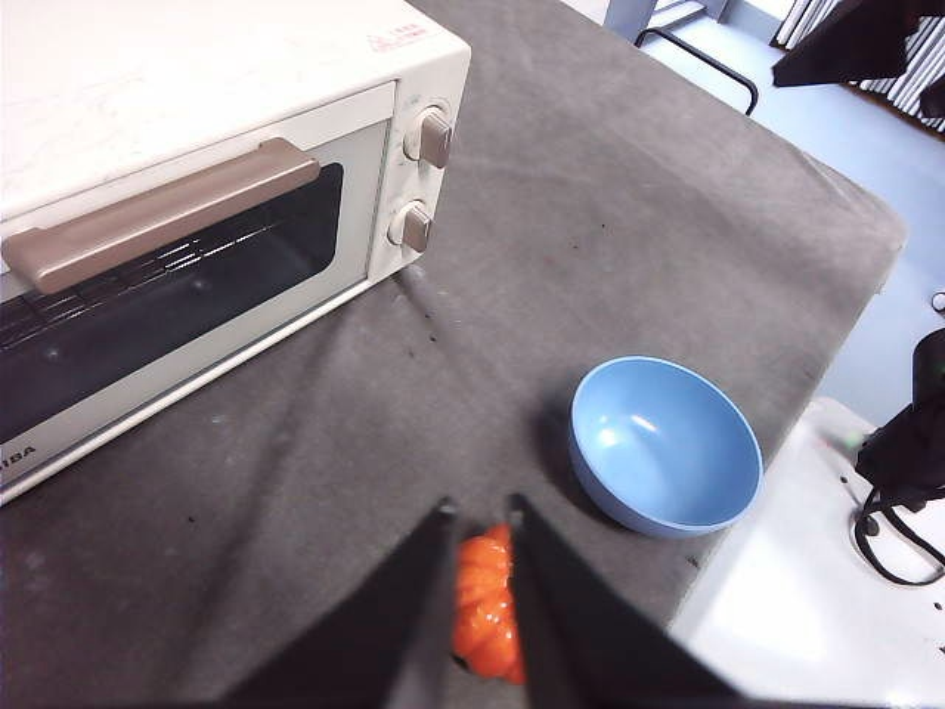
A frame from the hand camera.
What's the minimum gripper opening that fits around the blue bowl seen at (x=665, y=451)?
13.6 cm

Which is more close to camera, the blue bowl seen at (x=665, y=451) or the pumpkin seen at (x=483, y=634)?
the pumpkin

